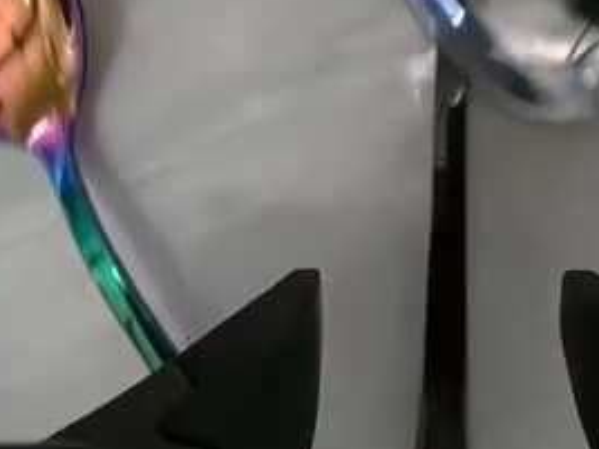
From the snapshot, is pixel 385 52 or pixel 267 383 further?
pixel 385 52

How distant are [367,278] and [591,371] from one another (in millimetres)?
34

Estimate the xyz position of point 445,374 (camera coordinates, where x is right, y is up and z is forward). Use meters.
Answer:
(0.022, -0.022, 0.107)

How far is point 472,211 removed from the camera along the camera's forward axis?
0.103 m

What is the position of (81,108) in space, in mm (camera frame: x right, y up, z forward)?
(-34, 18, 116)

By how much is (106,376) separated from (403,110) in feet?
0.204

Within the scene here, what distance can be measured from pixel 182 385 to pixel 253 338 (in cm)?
1.3

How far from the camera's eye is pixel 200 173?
0.112 metres

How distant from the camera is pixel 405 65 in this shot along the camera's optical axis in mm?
104

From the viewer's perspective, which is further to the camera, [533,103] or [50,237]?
[50,237]

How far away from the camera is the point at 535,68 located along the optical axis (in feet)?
0.303

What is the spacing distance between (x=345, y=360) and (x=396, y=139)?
34 mm

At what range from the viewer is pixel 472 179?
4.04 inches

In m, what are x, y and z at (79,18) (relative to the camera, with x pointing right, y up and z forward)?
(-0.033, 0.031, 0.112)

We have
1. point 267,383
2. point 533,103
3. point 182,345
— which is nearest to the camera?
point 267,383

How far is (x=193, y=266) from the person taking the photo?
114mm

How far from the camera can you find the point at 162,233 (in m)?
0.115

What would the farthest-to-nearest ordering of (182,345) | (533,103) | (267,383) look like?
(182,345), (533,103), (267,383)

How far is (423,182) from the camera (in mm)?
105

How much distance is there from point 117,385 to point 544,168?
0.241 ft

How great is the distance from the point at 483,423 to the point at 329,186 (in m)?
0.042

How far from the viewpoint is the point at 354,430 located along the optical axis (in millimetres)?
110

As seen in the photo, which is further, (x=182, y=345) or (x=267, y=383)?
(x=182, y=345)
